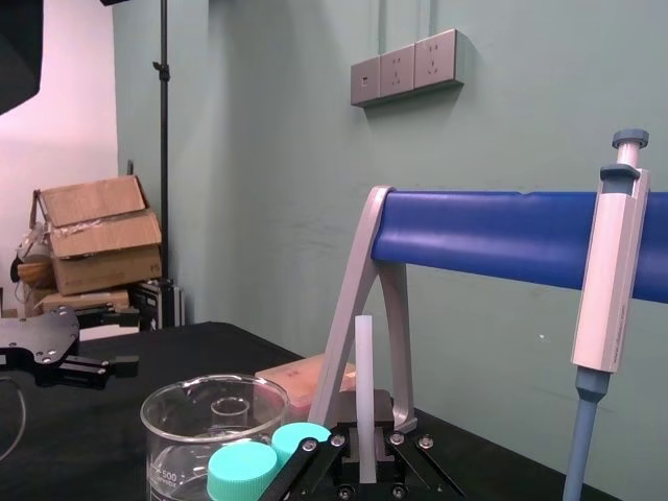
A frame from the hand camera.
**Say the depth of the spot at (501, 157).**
approximately 28 in

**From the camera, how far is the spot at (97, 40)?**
approximately 86 in

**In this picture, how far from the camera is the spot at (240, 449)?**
approximately 8 in

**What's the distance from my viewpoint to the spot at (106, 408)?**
approximately 19 in

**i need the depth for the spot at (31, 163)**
approximately 82 in

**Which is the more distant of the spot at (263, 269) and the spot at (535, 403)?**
the spot at (263, 269)

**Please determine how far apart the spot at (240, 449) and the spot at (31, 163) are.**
approximately 97 in

